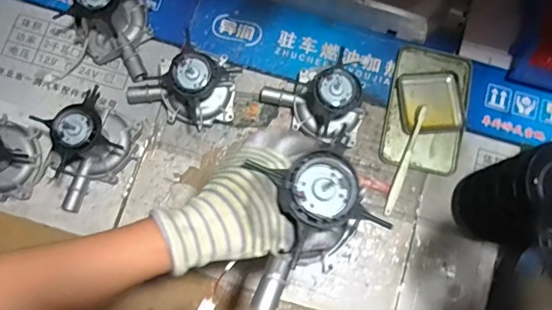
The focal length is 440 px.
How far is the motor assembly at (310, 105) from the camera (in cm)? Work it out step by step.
Edge pixels: (258, 97), (361, 97)
Real span ≈ 15.0 cm
Apparent span = 361 - 258 = 103 px
Depth = focal length * real span / apparent span = 440 * 15.0 / 103 = 64.1 cm
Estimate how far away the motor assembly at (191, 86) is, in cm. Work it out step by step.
Edge pixels: (127, 100), (241, 70)
Real span ≈ 17.1 cm
Apparent span = sqrt((241 - 127)^2 + (100 - 70)^2) = 118 px
Depth = focal length * real span / apparent span = 440 * 17.1 / 118 = 63.8 cm
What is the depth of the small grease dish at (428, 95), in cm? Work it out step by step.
Edge pixels: (398, 103), (461, 103)
Real span ≈ 9.8 cm
Apparent span = 461 - 398 = 63 px
Depth = focal length * real span / apparent span = 440 * 9.8 / 63 = 68.4 cm
